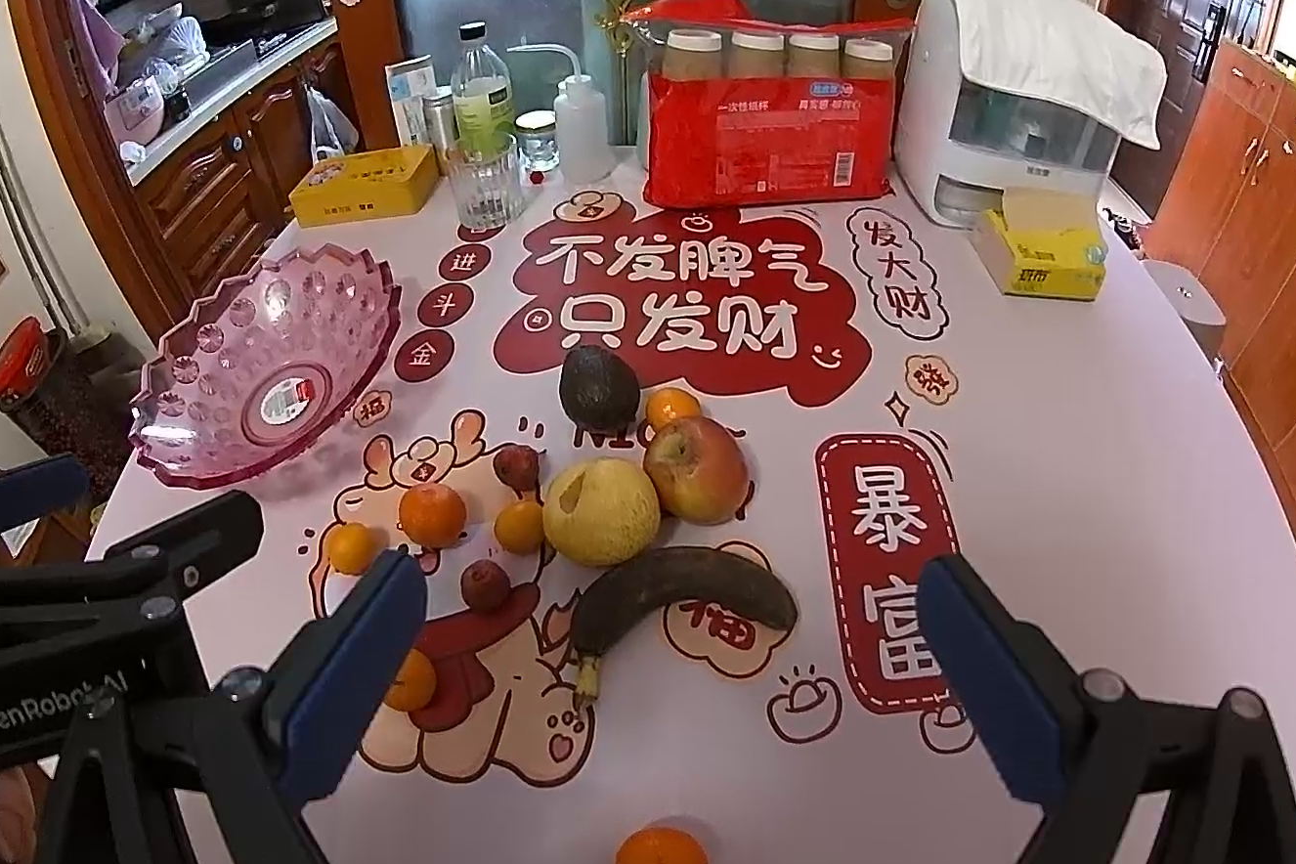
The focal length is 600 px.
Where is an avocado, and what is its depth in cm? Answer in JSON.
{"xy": [600, 392], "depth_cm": 40.6}
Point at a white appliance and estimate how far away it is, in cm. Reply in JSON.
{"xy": [1029, 87], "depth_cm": 46.3}
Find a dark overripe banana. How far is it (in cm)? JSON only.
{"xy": [655, 577], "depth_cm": 33.5}
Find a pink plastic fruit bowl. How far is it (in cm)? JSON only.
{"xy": [290, 339], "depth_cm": 49.2}
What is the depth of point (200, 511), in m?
0.109
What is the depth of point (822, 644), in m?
0.332
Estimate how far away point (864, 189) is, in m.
0.657
